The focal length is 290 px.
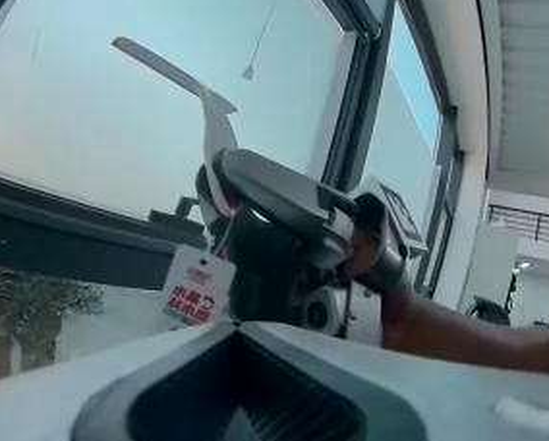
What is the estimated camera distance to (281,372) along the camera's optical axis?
0.089m

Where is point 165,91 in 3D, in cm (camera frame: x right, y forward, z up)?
(-18.7, 44.8, 22.2)

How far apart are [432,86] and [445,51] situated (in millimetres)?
284

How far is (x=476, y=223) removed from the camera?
113.06 inches

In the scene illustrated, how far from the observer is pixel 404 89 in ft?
4.583

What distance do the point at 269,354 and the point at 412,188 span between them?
1.870m

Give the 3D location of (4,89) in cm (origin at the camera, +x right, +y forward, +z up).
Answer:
(-35.6, 26.4, 16.5)

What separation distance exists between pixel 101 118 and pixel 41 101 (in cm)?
9.4

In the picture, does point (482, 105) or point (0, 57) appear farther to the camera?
point (482, 105)

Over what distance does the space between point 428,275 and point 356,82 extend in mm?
2623

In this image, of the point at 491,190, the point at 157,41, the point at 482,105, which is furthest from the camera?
the point at 491,190

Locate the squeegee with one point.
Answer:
(174,78)

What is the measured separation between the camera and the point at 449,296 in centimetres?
289.9

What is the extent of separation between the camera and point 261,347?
9.8 cm

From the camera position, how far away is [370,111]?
83.2cm

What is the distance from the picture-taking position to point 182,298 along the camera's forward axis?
6.53 inches

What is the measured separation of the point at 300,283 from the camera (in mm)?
198

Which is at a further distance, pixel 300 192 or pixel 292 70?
pixel 292 70
